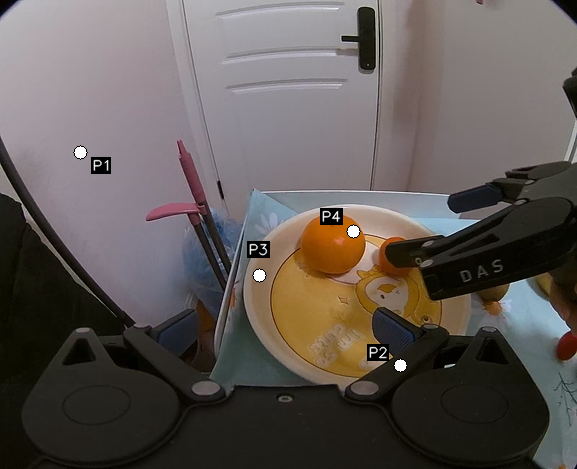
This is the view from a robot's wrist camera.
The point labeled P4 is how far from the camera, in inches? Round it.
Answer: 9 in
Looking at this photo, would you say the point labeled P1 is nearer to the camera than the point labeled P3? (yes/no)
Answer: No
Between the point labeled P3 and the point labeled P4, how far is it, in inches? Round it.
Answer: 4 in
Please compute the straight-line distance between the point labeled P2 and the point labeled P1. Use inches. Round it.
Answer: 28 in
